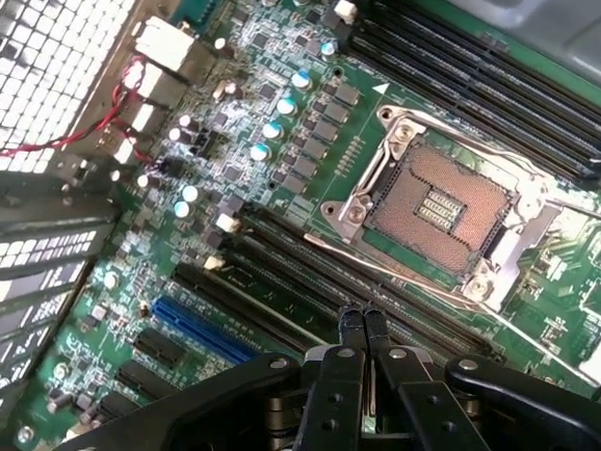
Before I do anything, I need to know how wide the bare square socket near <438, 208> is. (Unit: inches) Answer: I'd estimate 2.2in.
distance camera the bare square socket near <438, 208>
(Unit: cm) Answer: I'd estimate 20.4cm.
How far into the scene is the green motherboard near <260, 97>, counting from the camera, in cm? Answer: Around 21.1cm.
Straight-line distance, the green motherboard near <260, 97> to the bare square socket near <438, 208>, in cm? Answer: Estimated: 10.7cm.
